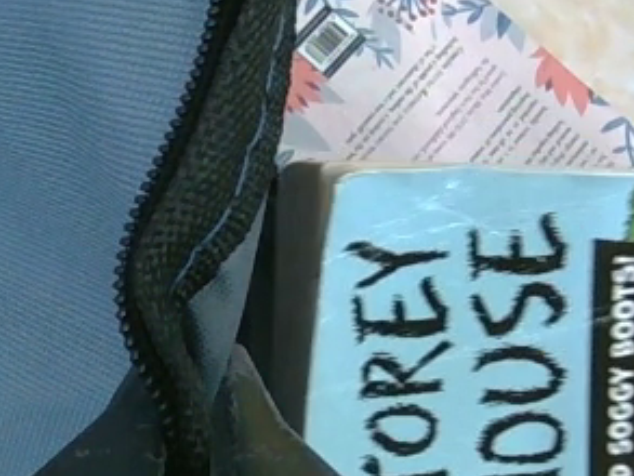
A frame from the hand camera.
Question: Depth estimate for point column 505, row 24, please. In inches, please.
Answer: 16.5 inches.

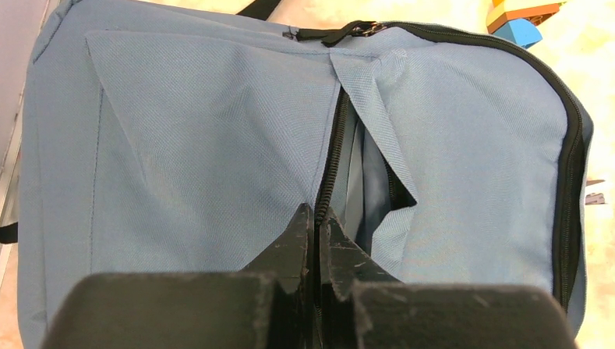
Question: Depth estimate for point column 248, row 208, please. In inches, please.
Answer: 7.0 inches.

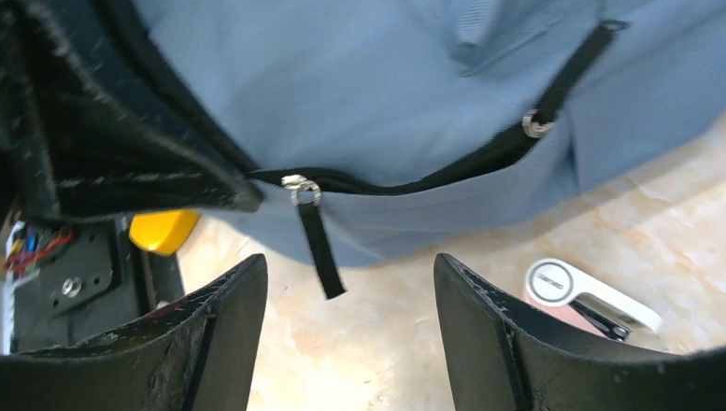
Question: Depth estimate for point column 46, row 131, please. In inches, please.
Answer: 4.8 inches.

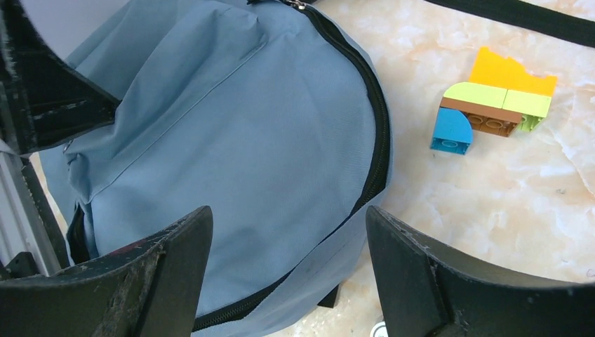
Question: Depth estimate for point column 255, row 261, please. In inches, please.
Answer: 8.7 inches.

